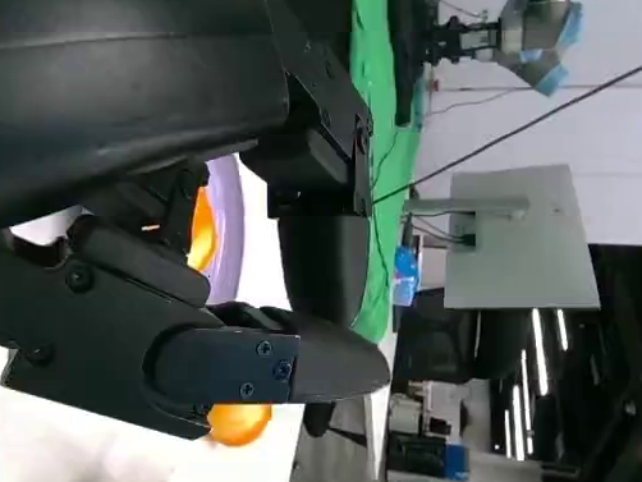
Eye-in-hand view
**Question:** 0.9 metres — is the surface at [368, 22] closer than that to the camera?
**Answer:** Yes

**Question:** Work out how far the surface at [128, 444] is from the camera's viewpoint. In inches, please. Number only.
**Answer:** 12.6

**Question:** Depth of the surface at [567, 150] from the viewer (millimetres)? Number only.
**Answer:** 1718

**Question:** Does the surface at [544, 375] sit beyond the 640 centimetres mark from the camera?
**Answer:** No

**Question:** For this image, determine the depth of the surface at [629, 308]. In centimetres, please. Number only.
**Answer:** 334.3

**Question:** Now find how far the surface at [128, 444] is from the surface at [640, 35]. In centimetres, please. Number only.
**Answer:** 175.3

